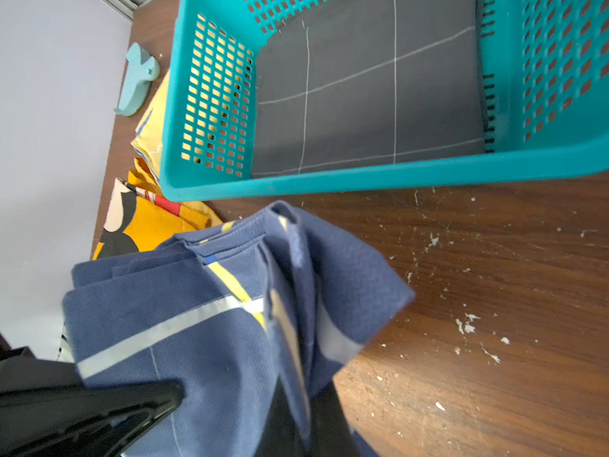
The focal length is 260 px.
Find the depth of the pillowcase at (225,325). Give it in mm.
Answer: 153
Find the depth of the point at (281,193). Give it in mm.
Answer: 197
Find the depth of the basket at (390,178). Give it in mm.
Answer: 160
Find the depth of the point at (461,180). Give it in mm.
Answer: 145
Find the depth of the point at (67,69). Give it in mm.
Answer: 497
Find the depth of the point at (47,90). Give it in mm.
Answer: 476
